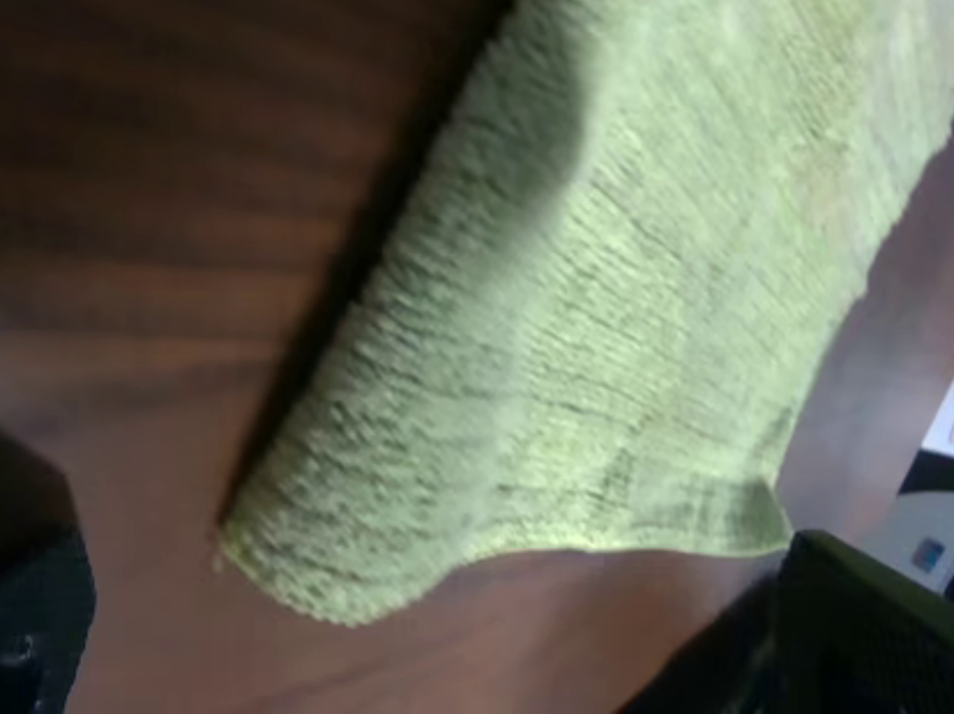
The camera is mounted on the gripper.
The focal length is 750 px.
How far should you strafe to line up with the green terry cloth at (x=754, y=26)?

77mm to the right

how much further does the gripper need to advance to be level with the green terry cloth

113mm

